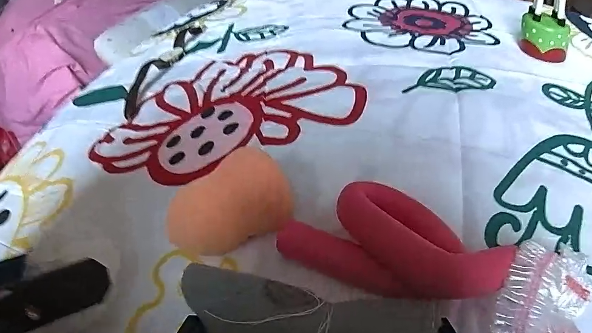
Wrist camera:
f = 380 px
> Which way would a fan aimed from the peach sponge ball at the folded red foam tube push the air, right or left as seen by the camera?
right
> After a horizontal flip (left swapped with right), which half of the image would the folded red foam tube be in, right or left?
left
